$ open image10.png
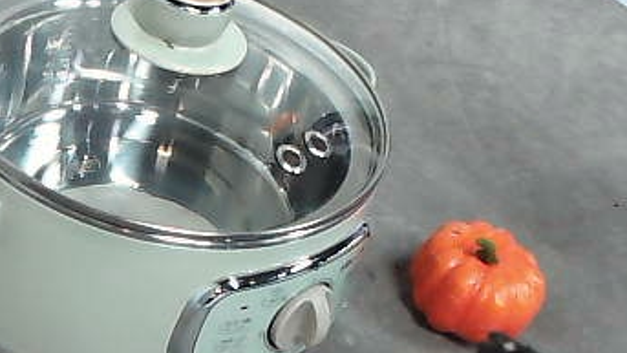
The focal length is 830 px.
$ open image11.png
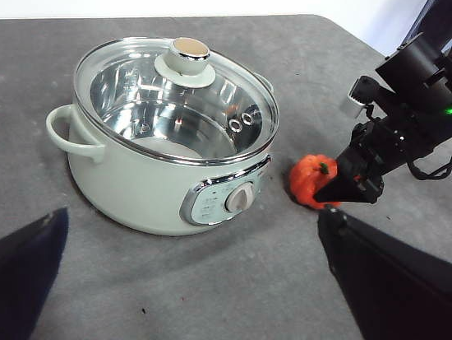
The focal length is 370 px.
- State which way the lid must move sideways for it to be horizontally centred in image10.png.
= right
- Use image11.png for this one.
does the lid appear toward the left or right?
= left
